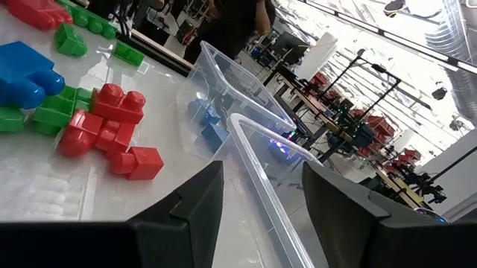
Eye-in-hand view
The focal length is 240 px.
Query: From the camera's perspective on the wrist, up or down to point at the blue block at (x=30, y=82)? Answer in a sentence.
Result: Judging by the wrist camera, the tool tip reaches alignment with the blue block at (x=30, y=82) by moving up.
Query: Does the red block at (x=118, y=106) lie closer than 0.14 meters to the tips of the claw?
Result: No.
Query: From this vantage point, how far off is the blue block at (x=30, y=82)? Answer in a sentence.
Result: The blue block at (x=30, y=82) sits 0.239 meters from the camera.
Query: distance left right from fingers to the blue block at (x=30, y=82)? Answer in a sentence.
Result: The left/right displacement of the blue block at (x=30, y=82) relative to the tool tip is 0.217 meters left.
